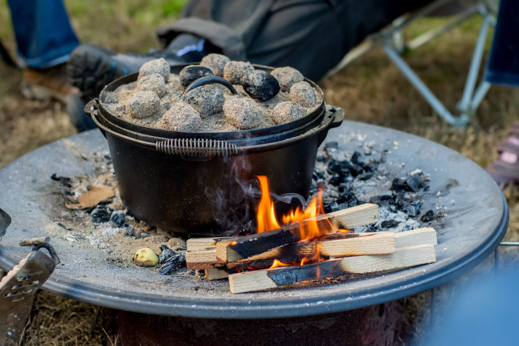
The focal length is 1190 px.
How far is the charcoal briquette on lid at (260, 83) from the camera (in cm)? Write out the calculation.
Edges: (248, 73), (272, 97)
True size ≈ 4.8 cm
Apparent size = √((272 − 248)² + (97 − 73)²) = 34 px
Depth = focal length × true size / apparent size = 1190 × 4.8 / 34 = 168.0 cm
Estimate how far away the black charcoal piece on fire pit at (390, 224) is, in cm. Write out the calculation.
Edges: (380, 224), (400, 222)
True size ≈ 2.9 cm
Apparent size = √((400 − 380)² + (224 − 222)²) = 20 px
Depth = focal length × true size / apparent size = 1190 × 2.9 / 20 = 172.6 cm
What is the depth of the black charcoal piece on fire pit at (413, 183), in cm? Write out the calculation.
Edges: (416, 174), (416, 191)
True size ≈ 2.7 cm
Apparent size = 191 − 174 = 17 px
Depth = focal length × true size / apparent size = 1190 × 2.7 / 17 = 189.0 cm
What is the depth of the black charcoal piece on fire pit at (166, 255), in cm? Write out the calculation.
Edges: (159, 263), (175, 252)
True size ≈ 2.7 cm
Apparent size = √((175 − 159)² + (263 − 252)²) = 19 px
Depth = focal length × true size / apparent size = 1190 × 2.7 / 19 = 169.1 cm
